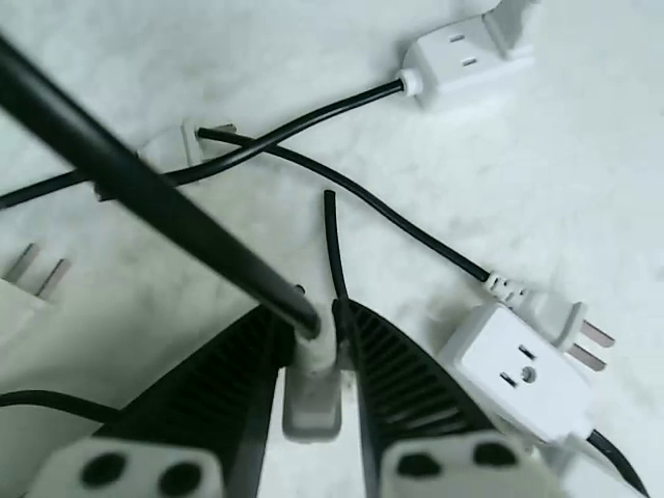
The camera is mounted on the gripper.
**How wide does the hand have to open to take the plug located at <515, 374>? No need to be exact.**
Best guess: 3 centimetres.

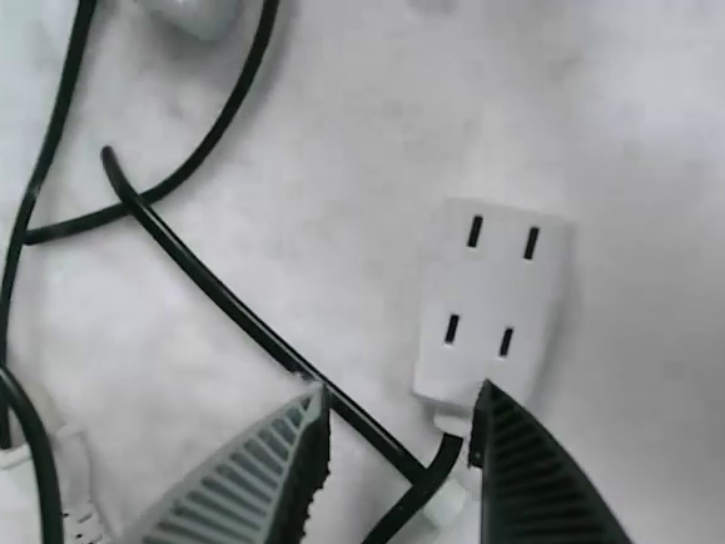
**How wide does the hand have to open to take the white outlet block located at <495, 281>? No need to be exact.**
Best guess: 3 centimetres.

